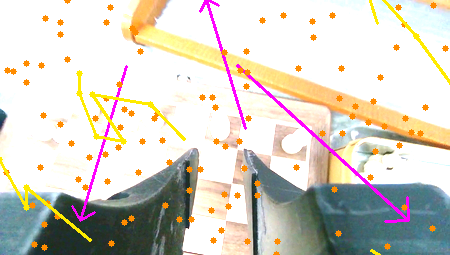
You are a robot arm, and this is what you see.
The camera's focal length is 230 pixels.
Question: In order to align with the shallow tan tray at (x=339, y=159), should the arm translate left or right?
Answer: My answer: right.

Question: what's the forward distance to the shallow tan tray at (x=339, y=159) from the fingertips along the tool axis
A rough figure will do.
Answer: About 2 centimeters.

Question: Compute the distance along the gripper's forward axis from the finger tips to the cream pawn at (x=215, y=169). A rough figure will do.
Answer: Looks like 2 centimeters.

